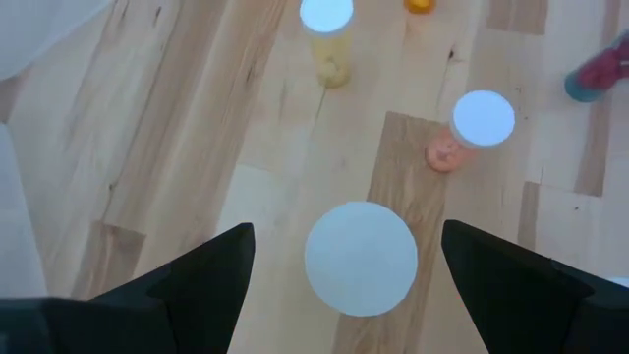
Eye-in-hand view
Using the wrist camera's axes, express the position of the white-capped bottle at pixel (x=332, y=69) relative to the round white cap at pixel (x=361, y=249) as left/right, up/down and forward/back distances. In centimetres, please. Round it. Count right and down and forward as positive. [-1, -10, 7]
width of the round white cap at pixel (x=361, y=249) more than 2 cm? yes
